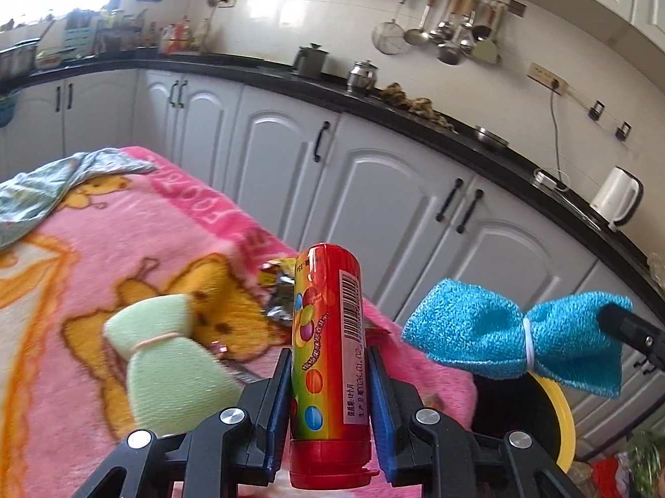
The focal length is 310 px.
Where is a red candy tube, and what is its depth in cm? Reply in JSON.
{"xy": [328, 349], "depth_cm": 10.0}
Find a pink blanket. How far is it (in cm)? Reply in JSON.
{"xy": [75, 279], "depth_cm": 25.7}
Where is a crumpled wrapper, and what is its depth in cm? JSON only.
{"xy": [281, 288], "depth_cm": 30.3}
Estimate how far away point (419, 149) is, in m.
0.701
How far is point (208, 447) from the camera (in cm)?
6.6
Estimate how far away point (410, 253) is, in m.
0.848
